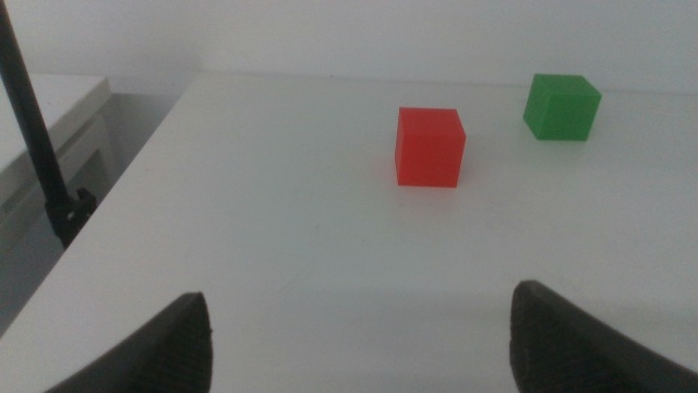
Question: Please report the distance between the fingertips and the green cube at <561, 107>. [cm] Just the number.
Answer: 43.2

Question: Question for the scene: gripper goes 50 centimetres ahead in its facing direction — is the dark pole still beyond it? Yes or no?
Answer: No.

Question: Tell me how far the end effector's fingertips are from the red cube at <430, 147>. [cm] Just the number.
Answer: 29.9

Question: For alignment with the dark pole, is a left correction of the hand required? Yes or no?
Answer: Yes.

